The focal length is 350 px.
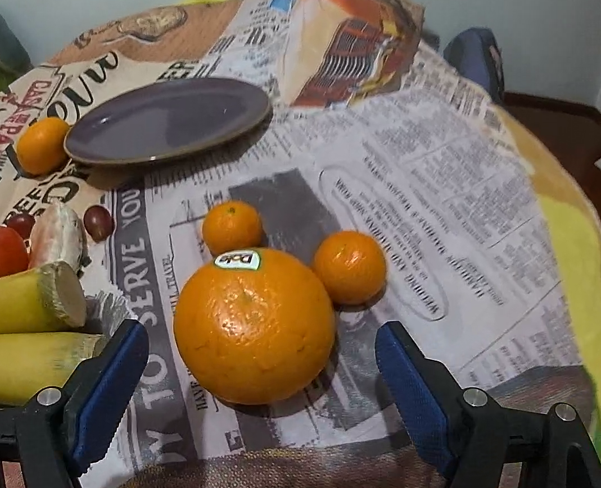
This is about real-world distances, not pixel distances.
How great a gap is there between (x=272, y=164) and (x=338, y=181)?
0.052m

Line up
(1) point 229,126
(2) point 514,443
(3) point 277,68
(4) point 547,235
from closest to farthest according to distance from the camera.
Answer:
(2) point 514,443 < (4) point 547,235 < (1) point 229,126 < (3) point 277,68

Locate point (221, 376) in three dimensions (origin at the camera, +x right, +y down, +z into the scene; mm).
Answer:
(-28, 49, 118)

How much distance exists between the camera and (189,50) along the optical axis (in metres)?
0.448

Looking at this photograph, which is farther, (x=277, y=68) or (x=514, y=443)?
(x=277, y=68)

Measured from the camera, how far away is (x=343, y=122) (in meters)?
0.280

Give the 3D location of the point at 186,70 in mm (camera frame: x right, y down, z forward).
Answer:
(-147, -232, 403)

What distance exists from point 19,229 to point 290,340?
238 millimetres

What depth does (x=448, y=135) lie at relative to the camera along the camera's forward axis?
0.863 ft

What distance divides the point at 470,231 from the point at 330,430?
142mm

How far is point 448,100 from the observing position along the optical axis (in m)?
0.297

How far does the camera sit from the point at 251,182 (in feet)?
0.779

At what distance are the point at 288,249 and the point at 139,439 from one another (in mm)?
130

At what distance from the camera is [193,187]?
0.231 metres

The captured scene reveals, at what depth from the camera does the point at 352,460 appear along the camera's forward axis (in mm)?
124

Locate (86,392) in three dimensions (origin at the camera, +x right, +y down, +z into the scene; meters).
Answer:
(-0.050, 0.036, 0.066)

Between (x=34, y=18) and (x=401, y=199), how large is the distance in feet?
5.611

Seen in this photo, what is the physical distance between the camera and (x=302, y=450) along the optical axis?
128 millimetres

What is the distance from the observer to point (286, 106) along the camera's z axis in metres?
0.306

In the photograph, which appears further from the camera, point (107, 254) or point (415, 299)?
point (107, 254)

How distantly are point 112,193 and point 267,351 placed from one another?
19.6 centimetres

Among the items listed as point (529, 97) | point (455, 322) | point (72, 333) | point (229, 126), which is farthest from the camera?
point (529, 97)

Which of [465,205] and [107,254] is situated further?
[465,205]
